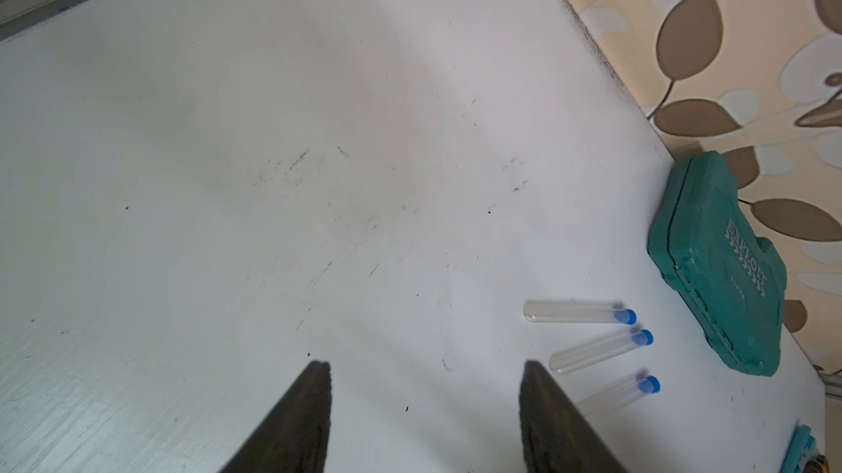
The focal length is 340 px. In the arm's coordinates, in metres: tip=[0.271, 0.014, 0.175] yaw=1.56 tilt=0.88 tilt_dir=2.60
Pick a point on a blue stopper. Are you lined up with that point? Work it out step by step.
Blue stopper: pixel (625, 316)
Spot straight below the gripper: (300, 322)
Error right in the picture ≈ 0.351 m
Error up in the picture ≈ -0.009 m
Picture right, in the arm's axes = (cos(yaw), sin(yaw)) = (cos(1.56), sin(1.56)) = (0.011, 1.000)
Picture up, in the arm's axes = (-sin(yaw), cos(yaw)) = (-1.000, 0.011)
Move = error right * picture right + error up * picture up = 0.351 * (0.011, 1.000) + (-0.009) * (-1.000, 0.011) = (0.013, 0.351) m
Target = tip + move = (0.271, 0.014) + (0.013, 0.351) = (0.284, 0.365) m
Distance to move = sqrt(0.013^2 + 0.351^2) = 0.351 m
Lined up (within 0.02 m)? 0.351 >= 0.02, so no
